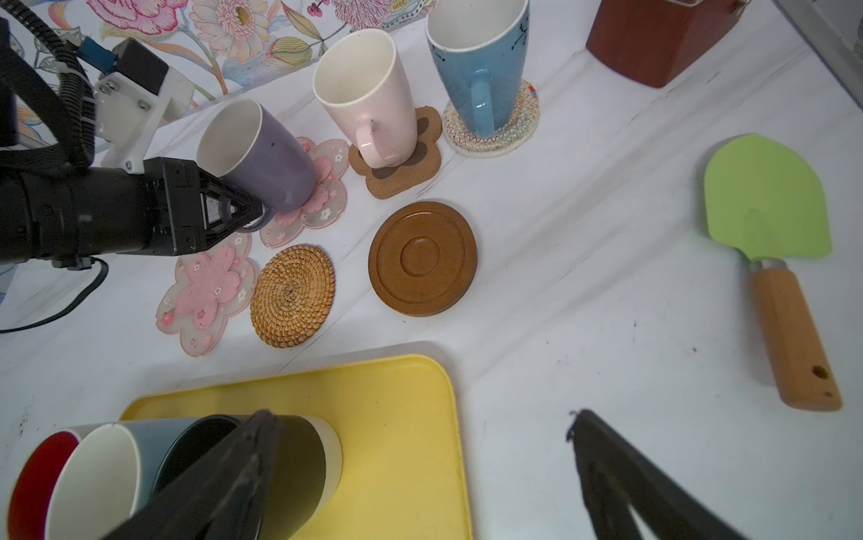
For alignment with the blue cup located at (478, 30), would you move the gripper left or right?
Right, no doubt.

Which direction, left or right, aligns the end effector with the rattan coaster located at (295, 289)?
My answer: left.

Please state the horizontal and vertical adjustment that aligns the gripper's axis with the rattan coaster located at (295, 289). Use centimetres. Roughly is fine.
The gripper should go 13 centimetres to the left and 9 centimetres down.

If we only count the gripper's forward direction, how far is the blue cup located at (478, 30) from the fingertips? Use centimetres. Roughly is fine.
27 centimetres ahead.

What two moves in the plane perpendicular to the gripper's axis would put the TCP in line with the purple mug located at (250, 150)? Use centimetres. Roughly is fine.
To center the purple mug located at (250, 150) on the tool axis, the gripper moves 15 centimetres to the left and 4 centimetres up.

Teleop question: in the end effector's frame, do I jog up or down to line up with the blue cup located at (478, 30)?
For pointing at the blue cup located at (478, 30), the required vertical shift in the gripper's frame is up.

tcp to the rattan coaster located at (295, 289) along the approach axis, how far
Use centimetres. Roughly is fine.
Roughly 22 centimetres.

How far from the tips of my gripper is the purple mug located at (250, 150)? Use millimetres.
Looks like 279 millimetres.

